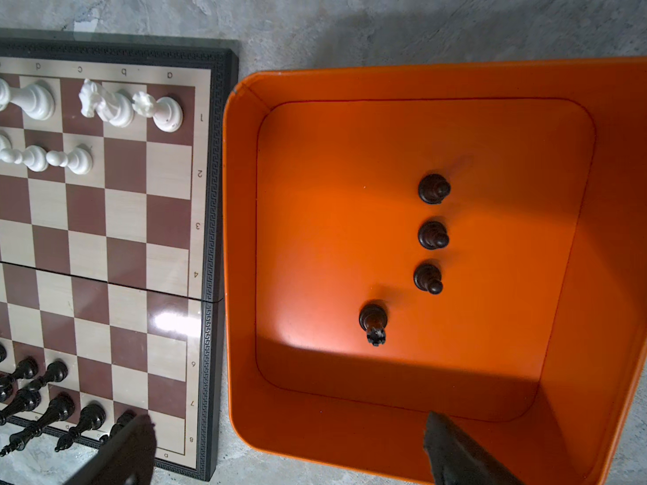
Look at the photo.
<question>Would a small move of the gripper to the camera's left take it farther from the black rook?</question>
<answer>yes</answer>
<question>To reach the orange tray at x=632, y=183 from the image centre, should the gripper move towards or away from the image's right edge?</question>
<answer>towards</answer>
